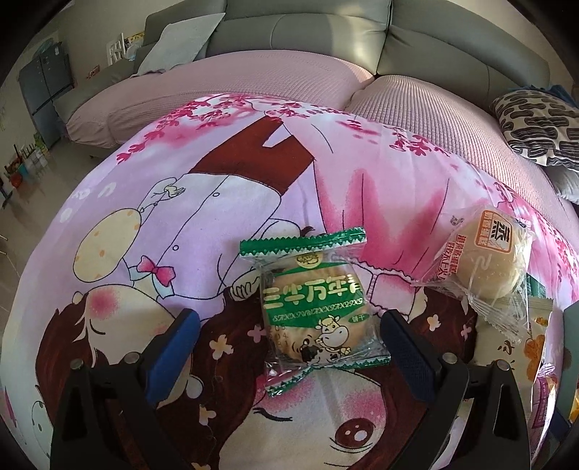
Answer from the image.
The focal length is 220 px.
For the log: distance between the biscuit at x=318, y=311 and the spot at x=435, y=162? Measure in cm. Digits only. 20.8
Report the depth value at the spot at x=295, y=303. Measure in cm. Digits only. 9.6
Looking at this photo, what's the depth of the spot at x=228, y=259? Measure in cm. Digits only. 11.9
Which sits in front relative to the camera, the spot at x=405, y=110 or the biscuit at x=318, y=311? biscuit at x=318, y=311
